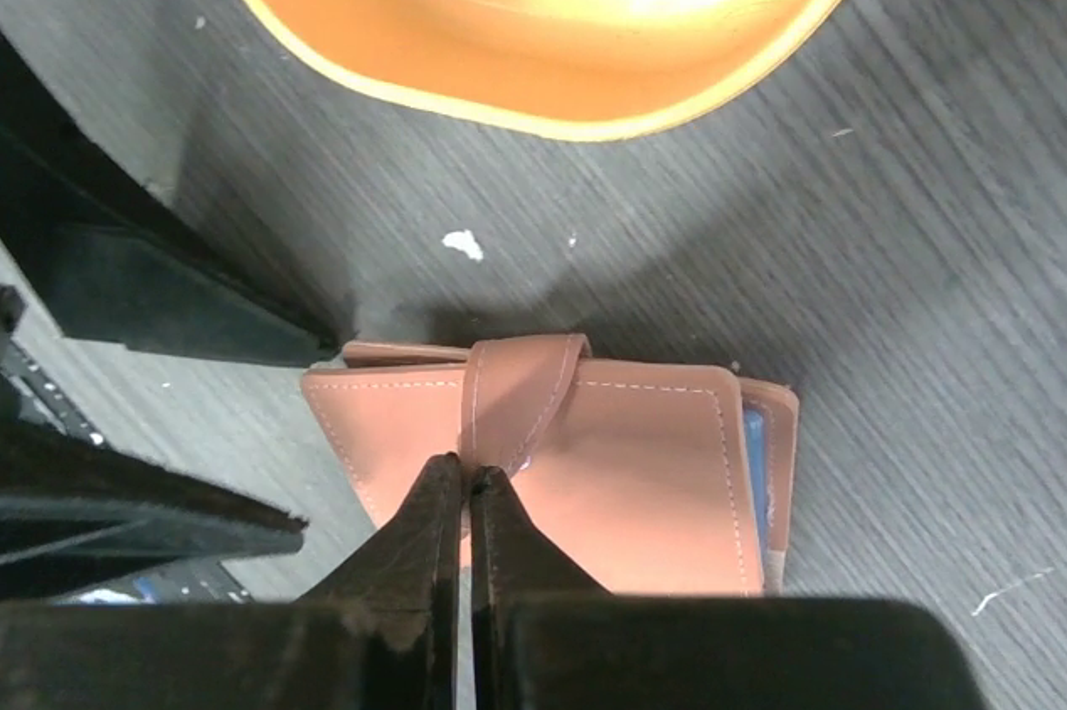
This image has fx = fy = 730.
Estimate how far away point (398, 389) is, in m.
0.167
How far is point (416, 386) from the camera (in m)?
0.164
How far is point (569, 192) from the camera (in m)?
0.155
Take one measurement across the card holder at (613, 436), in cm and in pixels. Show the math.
Real size ≈ 11.6 cm
Opposite edges: (304, 394), (788, 508)
Apparent size = √((788 - 304)² + (508 - 394)²) = 497 px
